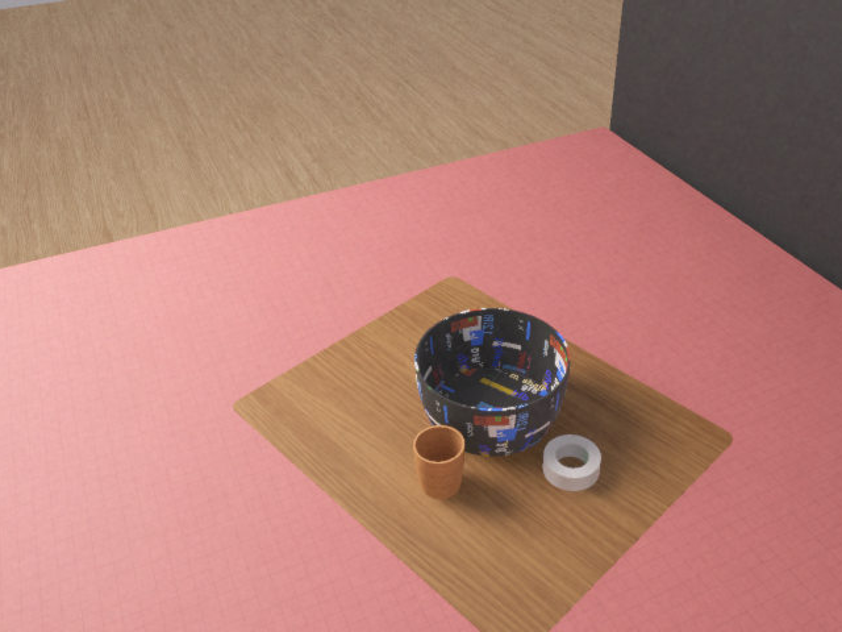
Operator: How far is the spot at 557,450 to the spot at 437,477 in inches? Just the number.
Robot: 4.9
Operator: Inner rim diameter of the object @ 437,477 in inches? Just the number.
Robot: 1.7
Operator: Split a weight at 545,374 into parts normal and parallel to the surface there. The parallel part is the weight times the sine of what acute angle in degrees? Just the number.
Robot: 74
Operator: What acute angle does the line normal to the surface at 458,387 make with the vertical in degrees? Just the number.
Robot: 0
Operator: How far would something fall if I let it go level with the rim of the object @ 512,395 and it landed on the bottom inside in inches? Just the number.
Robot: 2.9
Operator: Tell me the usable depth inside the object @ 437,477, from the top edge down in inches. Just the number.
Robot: 2.1
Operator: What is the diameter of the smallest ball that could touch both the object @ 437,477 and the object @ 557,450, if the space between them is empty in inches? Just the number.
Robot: 3.1
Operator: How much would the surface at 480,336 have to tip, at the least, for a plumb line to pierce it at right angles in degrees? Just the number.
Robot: 83
